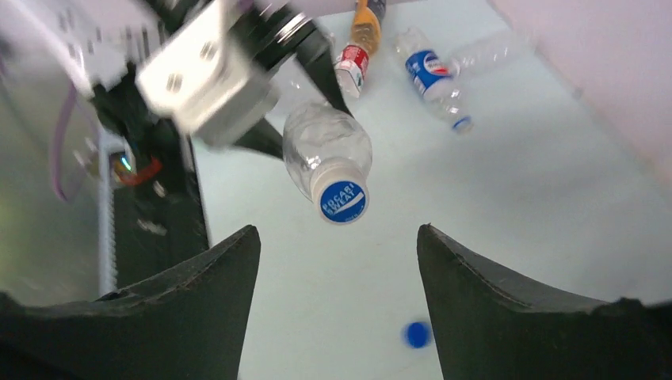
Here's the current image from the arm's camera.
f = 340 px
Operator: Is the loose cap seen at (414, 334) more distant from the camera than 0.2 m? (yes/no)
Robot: yes
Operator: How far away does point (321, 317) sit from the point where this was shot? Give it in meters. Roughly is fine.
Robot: The z-distance from the camera to point (321, 317) is 0.42 m.
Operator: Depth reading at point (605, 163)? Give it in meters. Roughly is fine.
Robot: From the lens, point (605, 163) is about 0.58 m away.
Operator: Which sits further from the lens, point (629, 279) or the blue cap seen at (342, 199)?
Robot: Seen from the camera, of the blue cap seen at (342, 199) and point (629, 279) the further one is point (629, 279).
